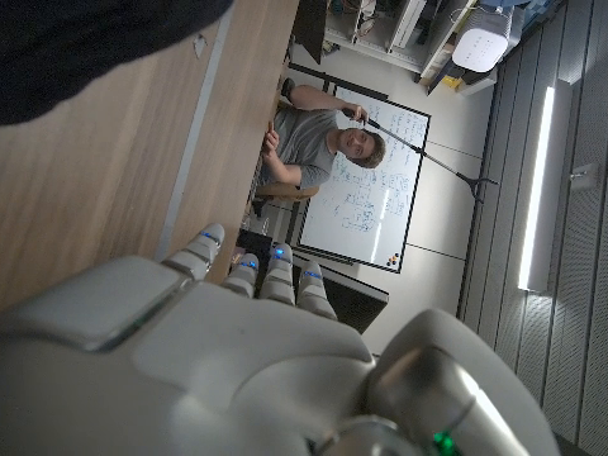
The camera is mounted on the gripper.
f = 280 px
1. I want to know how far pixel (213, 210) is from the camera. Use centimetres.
roughly 35.5 centimetres
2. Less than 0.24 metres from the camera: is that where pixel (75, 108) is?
yes
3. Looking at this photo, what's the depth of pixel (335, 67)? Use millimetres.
roughly 2317 millimetres
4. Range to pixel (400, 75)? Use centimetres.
roughly 233.4 centimetres
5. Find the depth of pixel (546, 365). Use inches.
roughly 51.6 inches
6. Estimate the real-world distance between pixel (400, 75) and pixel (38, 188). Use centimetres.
roughly 267.2 centimetres
